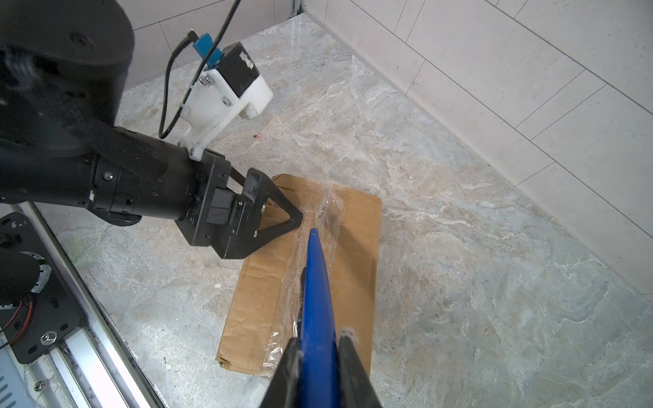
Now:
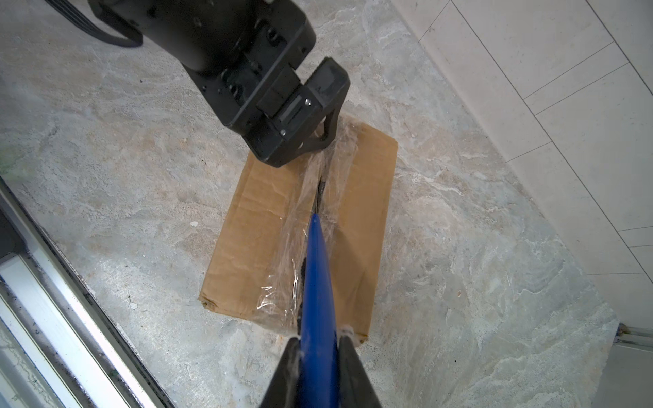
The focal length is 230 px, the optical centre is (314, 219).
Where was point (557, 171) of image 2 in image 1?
[571, 189]
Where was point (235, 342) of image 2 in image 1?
[257, 397]
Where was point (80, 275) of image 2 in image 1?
[126, 342]
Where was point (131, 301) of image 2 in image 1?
[166, 362]
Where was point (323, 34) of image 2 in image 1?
[318, 108]
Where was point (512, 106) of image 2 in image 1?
[506, 135]
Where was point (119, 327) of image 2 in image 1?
[156, 388]
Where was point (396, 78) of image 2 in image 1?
[388, 129]
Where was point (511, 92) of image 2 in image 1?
[501, 123]
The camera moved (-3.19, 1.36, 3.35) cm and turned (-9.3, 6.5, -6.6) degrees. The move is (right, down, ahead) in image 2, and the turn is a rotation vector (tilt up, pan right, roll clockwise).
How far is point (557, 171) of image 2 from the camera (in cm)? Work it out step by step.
In image 1: (571, 189)
Lens distortion: small
With the camera's turn undone = (571, 189) rotated by (9.3, -6.5, 6.6) degrees = (527, 182)
Parallax in x = 527 - 557 = -30 px
Pixels from centre = 527 - 314 = 213 px
Depth = (focal length * move right - pixels from centre * move ahead) / parallax = (230 * (-3.19) - 213 * 3.35) / (-30) = (-733.7 - 713.55) / (-30) = -1447.25 / (-30) = 48.2 cm
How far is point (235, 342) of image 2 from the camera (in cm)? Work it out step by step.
In image 1: (257, 397)
Lens distortion: small, but non-square pixels can throw off triangulation
Depth by eye ≈ 29.2 cm
